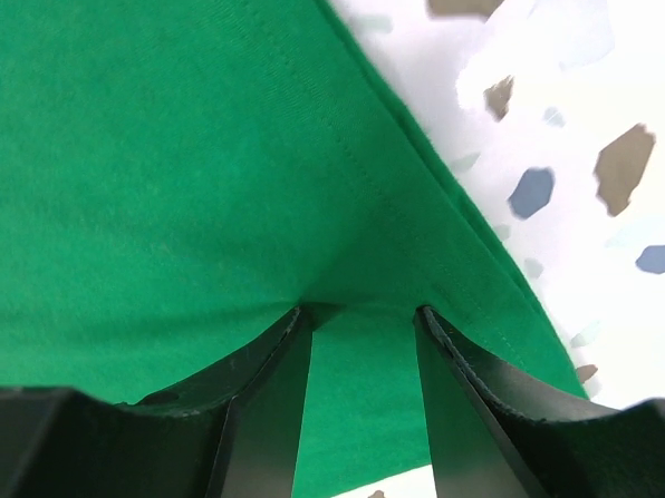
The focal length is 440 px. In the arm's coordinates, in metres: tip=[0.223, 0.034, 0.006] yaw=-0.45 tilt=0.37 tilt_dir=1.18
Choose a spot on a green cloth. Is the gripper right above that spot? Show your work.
Green cloth: pixel (214, 167)
Going straight down, the gripper lands at: (361, 315)
Error right in the picture ≈ -0.041 m
Error up in the picture ≈ 0.052 m
Picture right, in the arm's axes = (cos(yaw), sin(yaw)) = (cos(-0.45), sin(-0.45)) = (0.900, -0.435)
Picture up, in the arm's axes = (-sin(yaw), cos(yaw)) = (0.435, 0.900)
Move = error right * picture right + error up * picture up = -0.041 * (0.900, -0.435) + 0.052 * (0.435, 0.900) = (-0.014, 0.065) m
Target = tip + move = (0.223, 0.034) + (-0.014, 0.065) = (0.209, 0.099) m
Distance to move = sqrt((-0.014)^2 + 0.065^2) = 0.066 m
Lined up (within 0.02 m)? 0.066 >= 0.02, so no
